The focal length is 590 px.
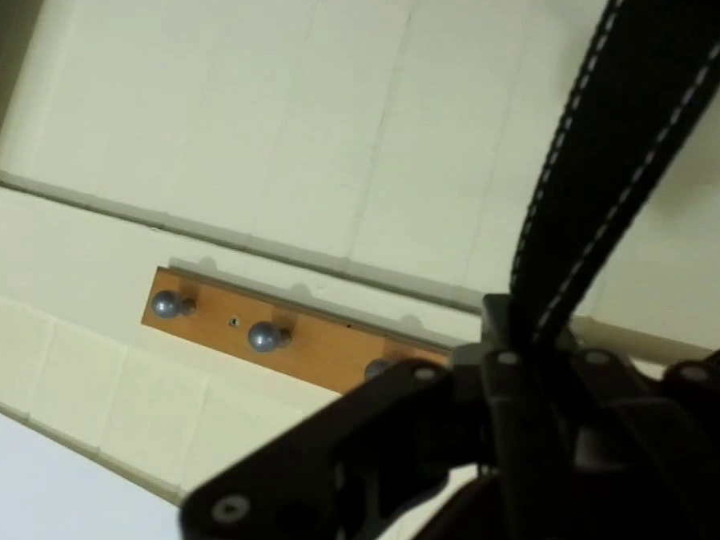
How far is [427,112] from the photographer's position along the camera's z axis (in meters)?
0.40

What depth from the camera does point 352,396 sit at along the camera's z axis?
0.366 feet

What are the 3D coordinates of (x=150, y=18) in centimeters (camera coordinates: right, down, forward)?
(-17.7, -21.4, 51.8)

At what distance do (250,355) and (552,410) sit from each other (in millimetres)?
318

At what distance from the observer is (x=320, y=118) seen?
43.5 centimetres

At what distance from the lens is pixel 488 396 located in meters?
0.11

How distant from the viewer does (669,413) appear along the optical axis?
0.314 ft

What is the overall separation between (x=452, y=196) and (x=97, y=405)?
0.32m

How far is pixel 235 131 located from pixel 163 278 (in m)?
0.13

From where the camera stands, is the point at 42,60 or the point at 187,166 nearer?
the point at 187,166

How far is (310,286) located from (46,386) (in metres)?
0.26

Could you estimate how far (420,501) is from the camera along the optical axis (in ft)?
0.39

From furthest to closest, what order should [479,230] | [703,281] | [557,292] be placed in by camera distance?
[479,230] > [703,281] > [557,292]

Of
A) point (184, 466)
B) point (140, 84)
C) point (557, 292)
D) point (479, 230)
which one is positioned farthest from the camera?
point (140, 84)

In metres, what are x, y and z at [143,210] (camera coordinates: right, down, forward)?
(-0.176, -0.049, 0.499)

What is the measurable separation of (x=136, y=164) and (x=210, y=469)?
0.835ft

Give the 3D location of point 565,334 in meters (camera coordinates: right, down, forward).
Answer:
(0.049, 0.015, 0.137)

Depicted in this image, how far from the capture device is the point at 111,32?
534 millimetres

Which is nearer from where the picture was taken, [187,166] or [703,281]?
[703,281]

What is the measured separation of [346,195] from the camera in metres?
0.42

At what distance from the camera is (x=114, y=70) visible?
52.8 cm

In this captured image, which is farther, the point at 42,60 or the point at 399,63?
the point at 42,60

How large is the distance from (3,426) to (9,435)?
0.034 feet
